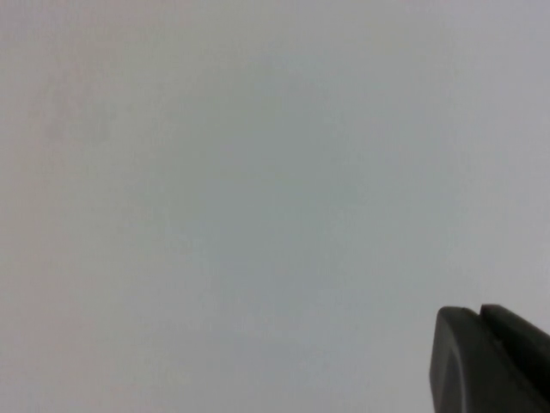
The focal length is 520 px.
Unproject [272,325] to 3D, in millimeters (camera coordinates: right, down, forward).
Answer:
(1, 102, 470)

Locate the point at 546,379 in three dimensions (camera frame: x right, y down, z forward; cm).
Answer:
(4.4, 2.7, 8.5)

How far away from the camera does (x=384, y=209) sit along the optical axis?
459mm

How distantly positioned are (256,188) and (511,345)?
0.37 metres

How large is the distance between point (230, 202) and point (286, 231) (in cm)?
5.6

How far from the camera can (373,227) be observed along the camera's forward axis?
0.46m

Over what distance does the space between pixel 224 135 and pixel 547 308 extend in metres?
0.33

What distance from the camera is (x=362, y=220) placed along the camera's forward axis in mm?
460

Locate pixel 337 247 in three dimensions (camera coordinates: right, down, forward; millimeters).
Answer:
(59, 30, 462)

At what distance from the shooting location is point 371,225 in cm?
46.1

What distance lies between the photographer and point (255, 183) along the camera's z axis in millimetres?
456

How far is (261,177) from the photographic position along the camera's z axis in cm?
45.5

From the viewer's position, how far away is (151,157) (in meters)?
0.46

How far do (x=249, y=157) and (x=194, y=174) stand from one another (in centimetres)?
5.1

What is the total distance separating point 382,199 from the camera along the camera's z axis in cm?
45.8

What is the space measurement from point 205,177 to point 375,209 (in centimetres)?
15.3

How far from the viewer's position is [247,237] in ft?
1.51
